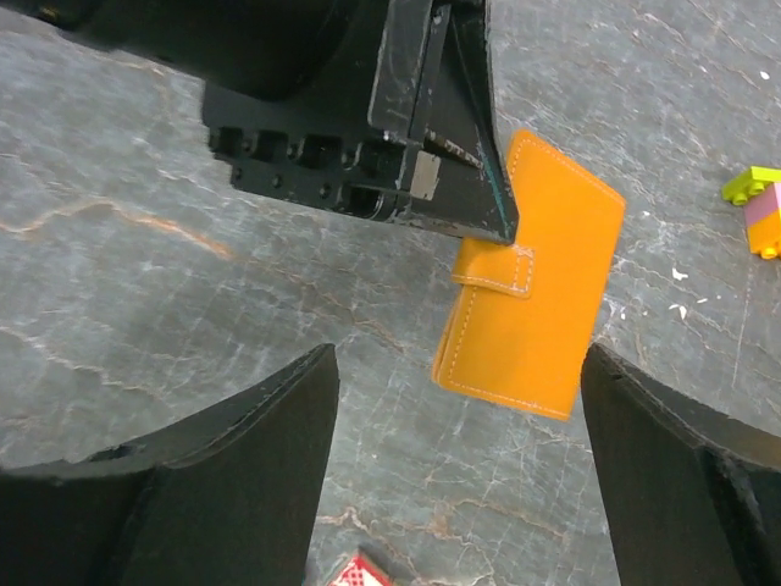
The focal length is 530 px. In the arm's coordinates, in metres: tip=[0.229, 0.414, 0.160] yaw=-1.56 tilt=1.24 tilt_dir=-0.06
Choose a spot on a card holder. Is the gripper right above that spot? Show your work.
Card holder: at (526, 308)
Spot straight below the gripper: (436, 384)
Gap right in the picture ≈ 0.034 m
Gap up in the picture ≈ 0.030 m
Picture right, in the arm's axes = (cos(yaw), sin(yaw)) = (cos(-1.56), sin(-1.56)) = (0.011, -1.000)
Picture up, in the arm's axes = (-sin(yaw), cos(yaw)) = (1.000, 0.011)
Move = gap right * picture right + gap up * picture up = 0.034 * (0.011, -1.000) + 0.030 * (1.000, 0.011) = (0.030, -0.034) m
New position = tip + move = (0.229, 0.414) + (0.030, -0.034) = (0.259, 0.380) m
Length of the move = sqrt(0.030^2 + (-0.034)^2) = 0.045 m
Lined up (within 0.02 m)? 0.045 >= 0.02, so no
